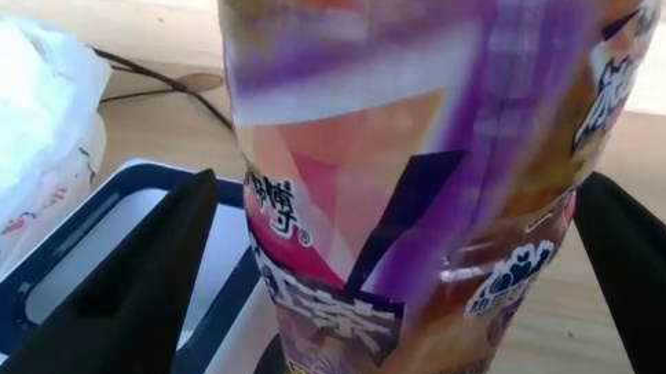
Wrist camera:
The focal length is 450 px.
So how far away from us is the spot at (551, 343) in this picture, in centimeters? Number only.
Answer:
20.7
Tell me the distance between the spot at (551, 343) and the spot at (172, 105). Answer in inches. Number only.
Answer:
13.9
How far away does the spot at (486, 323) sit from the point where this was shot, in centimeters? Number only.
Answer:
7.9
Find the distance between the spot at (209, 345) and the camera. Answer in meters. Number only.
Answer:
0.141
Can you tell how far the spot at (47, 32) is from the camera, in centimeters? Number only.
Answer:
32.7
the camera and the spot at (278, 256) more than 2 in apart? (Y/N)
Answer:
Y
